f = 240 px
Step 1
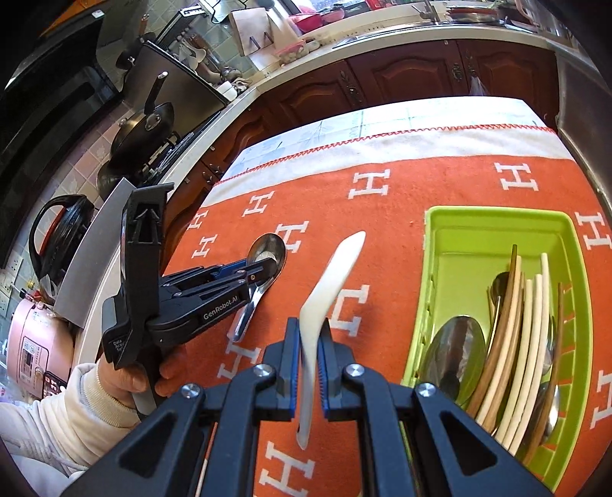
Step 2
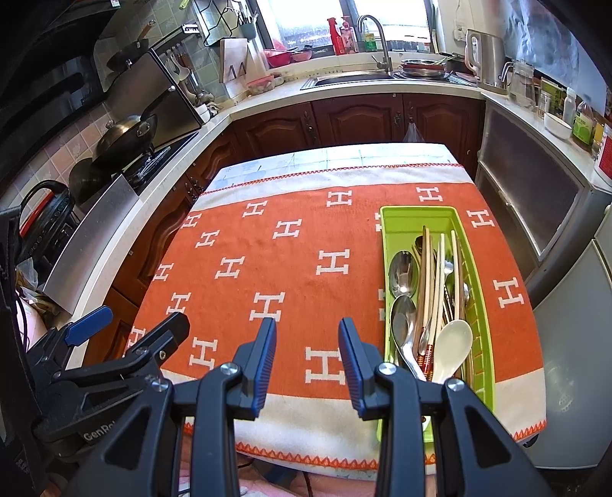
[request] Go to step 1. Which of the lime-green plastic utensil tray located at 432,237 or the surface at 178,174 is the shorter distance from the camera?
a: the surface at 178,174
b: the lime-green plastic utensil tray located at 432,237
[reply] b
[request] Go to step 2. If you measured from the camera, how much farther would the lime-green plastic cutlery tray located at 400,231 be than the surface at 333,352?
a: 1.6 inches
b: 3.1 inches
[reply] b
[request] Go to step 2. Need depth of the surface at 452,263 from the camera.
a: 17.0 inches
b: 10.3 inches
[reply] b
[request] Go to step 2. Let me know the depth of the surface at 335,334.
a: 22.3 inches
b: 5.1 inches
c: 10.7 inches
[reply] c
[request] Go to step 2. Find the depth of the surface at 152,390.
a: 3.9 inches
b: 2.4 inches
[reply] b
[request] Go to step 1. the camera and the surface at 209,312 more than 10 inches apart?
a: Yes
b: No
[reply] b
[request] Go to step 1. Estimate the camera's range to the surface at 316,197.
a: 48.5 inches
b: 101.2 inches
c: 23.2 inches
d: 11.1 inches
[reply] d
